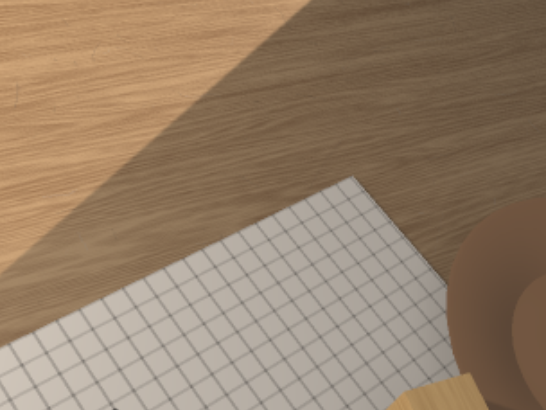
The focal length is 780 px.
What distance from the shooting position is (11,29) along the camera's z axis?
1.494 ft

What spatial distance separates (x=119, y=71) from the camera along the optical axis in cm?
45.9

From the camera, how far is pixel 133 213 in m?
0.403

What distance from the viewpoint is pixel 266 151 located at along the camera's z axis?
1.483 feet

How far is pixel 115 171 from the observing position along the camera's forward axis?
41.6 centimetres

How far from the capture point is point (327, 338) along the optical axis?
388 millimetres

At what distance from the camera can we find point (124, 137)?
1.413 feet

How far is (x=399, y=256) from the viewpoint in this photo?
0.431 m

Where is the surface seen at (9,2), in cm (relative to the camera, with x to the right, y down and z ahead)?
(-15.5, -11.8, 46.7)

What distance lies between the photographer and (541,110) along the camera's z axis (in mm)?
540
